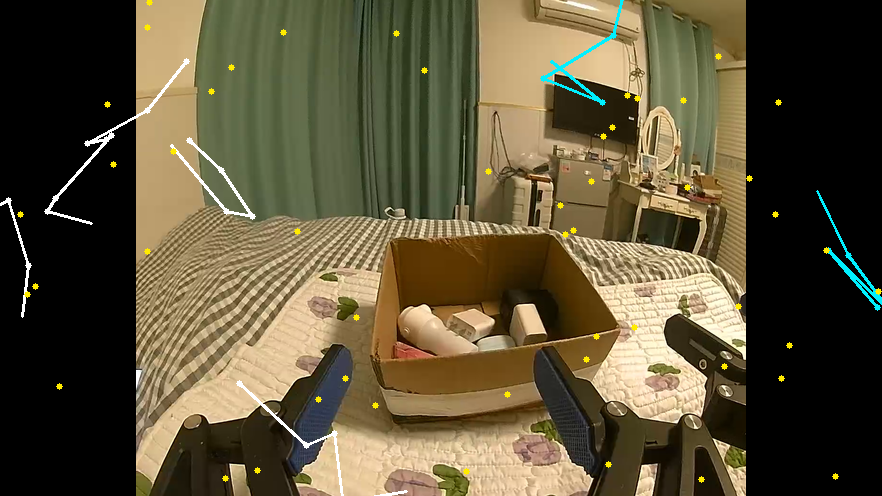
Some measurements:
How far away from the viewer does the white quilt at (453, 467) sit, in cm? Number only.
21
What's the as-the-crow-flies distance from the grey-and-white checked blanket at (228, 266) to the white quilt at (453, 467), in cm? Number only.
41
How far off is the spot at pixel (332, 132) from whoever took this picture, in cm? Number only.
173
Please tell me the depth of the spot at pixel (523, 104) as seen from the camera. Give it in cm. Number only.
198
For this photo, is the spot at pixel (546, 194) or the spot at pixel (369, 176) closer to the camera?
spot at pixel (546, 194)
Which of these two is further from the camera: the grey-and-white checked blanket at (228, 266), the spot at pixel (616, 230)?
spot at pixel (616, 230)
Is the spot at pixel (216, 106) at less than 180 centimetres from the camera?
yes
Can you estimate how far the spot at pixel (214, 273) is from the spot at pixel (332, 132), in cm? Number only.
165
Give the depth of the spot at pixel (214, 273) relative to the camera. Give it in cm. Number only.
34
